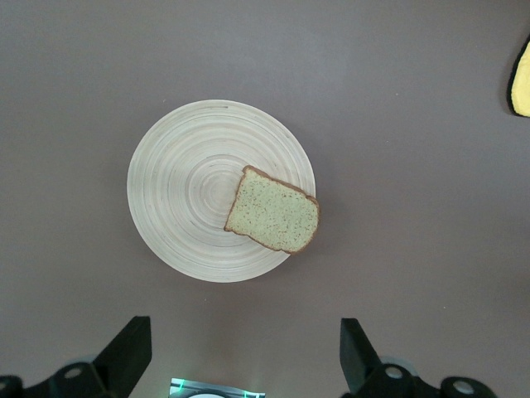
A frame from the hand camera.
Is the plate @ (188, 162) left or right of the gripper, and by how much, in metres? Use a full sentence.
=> Measured left/right from the fingertips, the plate @ (188, 162) sits 0.119 metres to the left.
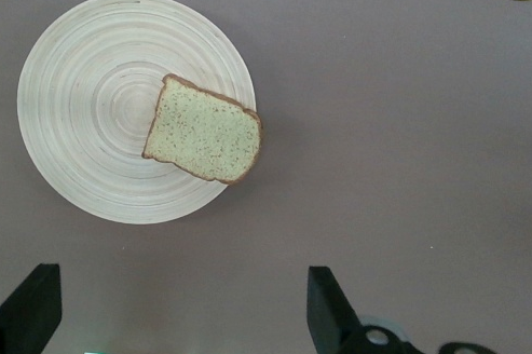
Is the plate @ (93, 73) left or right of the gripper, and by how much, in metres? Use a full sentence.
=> Measured left/right from the fingertips, the plate @ (93, 73) sits 0.144 metres to the left.
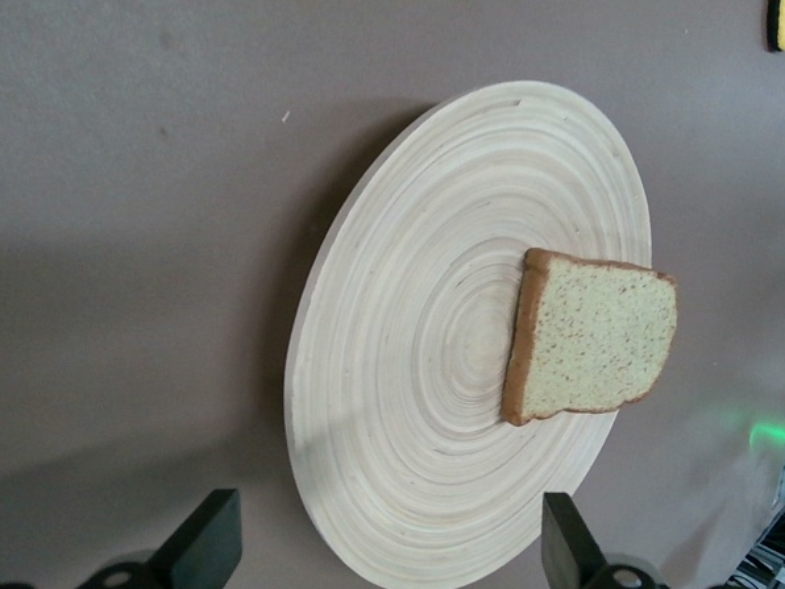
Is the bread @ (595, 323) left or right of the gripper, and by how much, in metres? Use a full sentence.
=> Measured left/right from the fingertips, the bread @ (595, 323) sits 0.126 metres to the right.
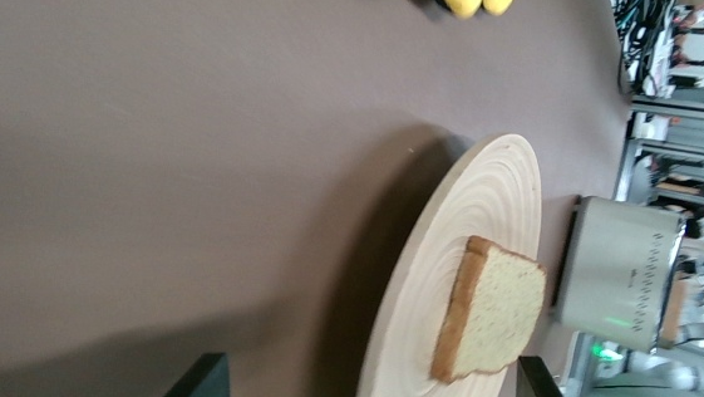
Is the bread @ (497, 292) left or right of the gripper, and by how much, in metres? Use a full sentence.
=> Measured left/right from the fingertips, the bread @ (497, 292) sits 0.083 metres to the right.
